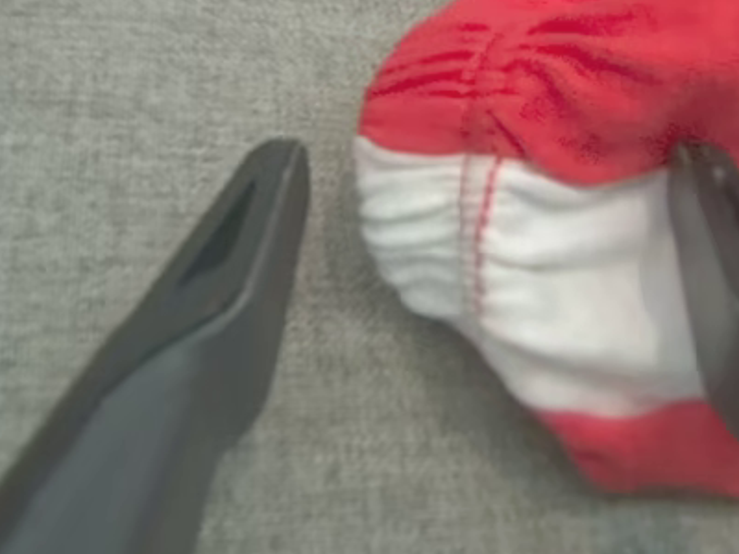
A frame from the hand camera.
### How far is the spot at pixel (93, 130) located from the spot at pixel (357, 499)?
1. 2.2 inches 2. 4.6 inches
1.

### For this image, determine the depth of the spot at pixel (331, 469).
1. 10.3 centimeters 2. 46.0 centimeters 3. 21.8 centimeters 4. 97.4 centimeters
1.

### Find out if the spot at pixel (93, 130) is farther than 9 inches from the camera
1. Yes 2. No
2.

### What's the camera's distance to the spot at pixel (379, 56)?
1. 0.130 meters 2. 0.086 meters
1.

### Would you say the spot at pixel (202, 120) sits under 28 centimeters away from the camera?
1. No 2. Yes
2.

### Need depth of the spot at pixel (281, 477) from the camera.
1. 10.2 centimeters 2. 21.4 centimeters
1.

